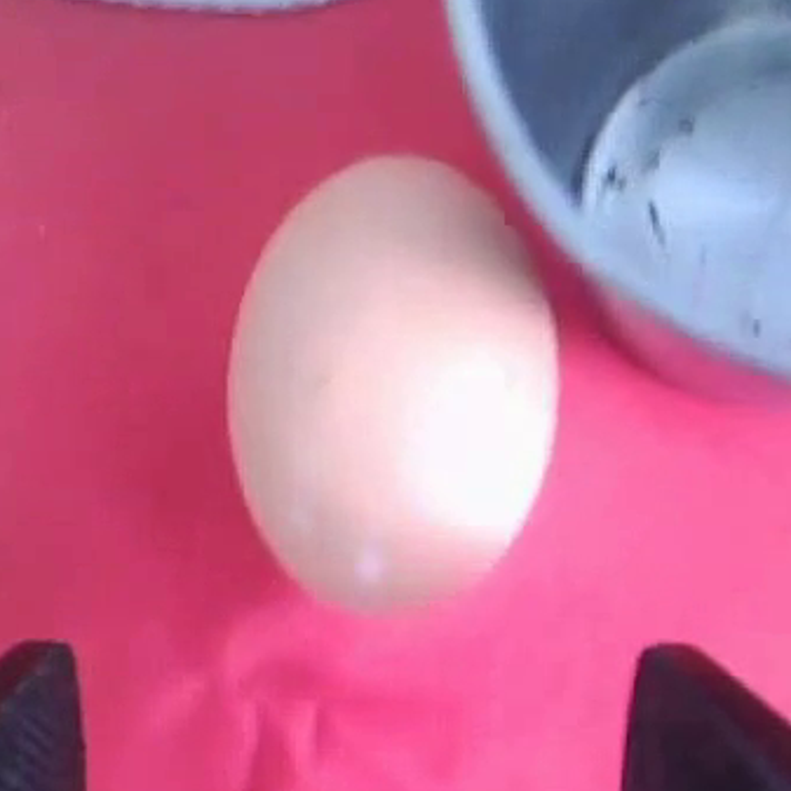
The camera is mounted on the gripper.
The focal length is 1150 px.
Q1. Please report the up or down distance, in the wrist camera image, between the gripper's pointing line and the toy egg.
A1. Up 1.1 inches.

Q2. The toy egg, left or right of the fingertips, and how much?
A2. Right 0.2 inches.

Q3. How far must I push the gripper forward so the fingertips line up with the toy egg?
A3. 0.9 inches.

